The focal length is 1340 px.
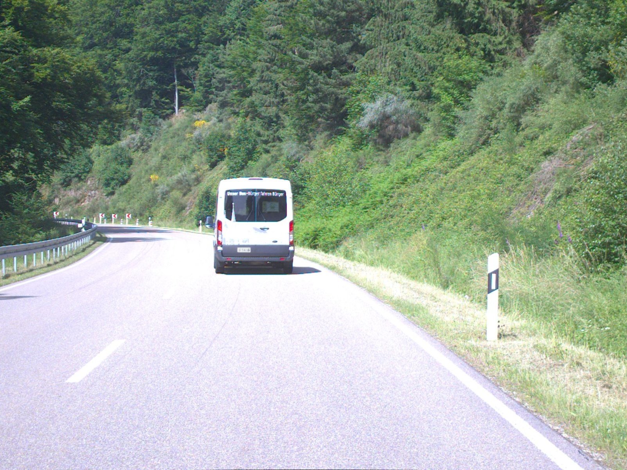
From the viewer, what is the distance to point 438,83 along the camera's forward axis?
75.8 meters

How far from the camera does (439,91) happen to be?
75.9 m

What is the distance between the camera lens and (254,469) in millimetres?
8102

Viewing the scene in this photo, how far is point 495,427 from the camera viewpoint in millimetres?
9876

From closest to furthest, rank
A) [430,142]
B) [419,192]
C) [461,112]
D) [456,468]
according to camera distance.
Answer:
[456,468], [419,192], [461,112], [430,142]

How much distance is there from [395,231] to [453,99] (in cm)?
1583

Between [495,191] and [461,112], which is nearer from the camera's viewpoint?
[495,191]

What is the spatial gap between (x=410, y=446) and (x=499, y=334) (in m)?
7.53

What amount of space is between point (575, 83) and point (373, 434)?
137 ft

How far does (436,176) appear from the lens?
56.9 m

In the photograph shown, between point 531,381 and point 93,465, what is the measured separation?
209 inches

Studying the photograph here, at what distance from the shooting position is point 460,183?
162 ft

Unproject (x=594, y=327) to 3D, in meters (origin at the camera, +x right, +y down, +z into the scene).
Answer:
(3.73, 1.22, 17.91)

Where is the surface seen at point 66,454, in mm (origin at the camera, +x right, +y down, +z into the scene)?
(-1575, 1393, 8551)

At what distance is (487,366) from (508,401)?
2680 mm

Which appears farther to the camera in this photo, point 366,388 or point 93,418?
point 366,388

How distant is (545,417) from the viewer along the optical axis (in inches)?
413

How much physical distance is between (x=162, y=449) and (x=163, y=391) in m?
2.79

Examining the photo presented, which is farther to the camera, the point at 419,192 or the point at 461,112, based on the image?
the point at 461,112

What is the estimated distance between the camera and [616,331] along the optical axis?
17.7 meters

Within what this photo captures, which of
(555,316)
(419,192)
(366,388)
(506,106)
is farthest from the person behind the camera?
(419,192)

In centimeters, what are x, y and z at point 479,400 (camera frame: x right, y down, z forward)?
(137, 136, 1110)

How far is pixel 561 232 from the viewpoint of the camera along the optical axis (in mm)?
27806
